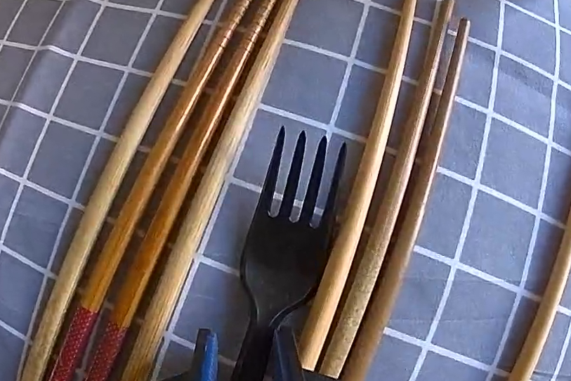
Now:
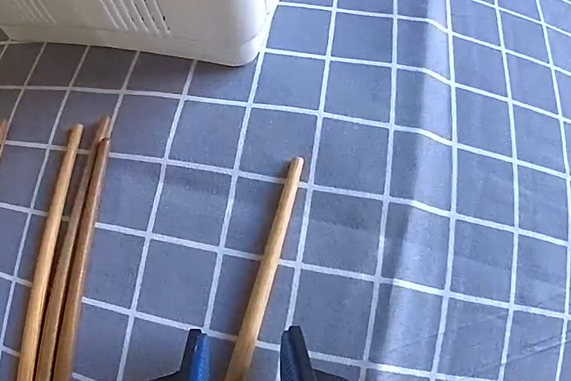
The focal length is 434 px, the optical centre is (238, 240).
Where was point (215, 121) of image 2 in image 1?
[534, 31]
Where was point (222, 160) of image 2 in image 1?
[545, 66]
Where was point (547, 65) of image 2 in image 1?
out of view
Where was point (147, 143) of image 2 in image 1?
[478, 30]
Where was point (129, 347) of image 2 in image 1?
[471, 219]
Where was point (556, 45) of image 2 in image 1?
out of view
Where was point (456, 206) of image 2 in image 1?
out of view
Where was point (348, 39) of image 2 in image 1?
out of view
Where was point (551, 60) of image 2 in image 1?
out of view
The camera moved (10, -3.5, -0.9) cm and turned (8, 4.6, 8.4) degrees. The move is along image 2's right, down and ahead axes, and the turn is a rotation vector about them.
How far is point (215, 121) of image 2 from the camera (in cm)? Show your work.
Match in image 1: (534, 31)
Lens distortion: too large to triangulate
Estimated depth ≈ 15.2 cm
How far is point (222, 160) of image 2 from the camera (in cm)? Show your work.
Match in image 1: (545, 66)
Lens distortion: too large to triangulate
Estimated depth ≈ 14.8 cm
